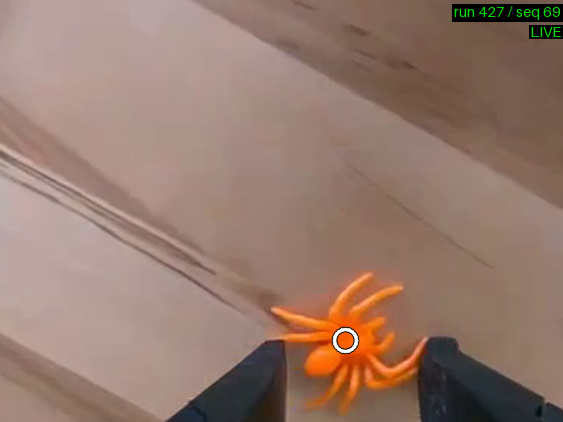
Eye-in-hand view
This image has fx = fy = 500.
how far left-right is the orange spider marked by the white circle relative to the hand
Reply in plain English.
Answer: Just about 3 millimeters left.
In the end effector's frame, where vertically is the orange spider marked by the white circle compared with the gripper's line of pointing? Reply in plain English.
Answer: It's 6 millimeters up.
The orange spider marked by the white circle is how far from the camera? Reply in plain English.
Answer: About 105 millimeters from the camera.
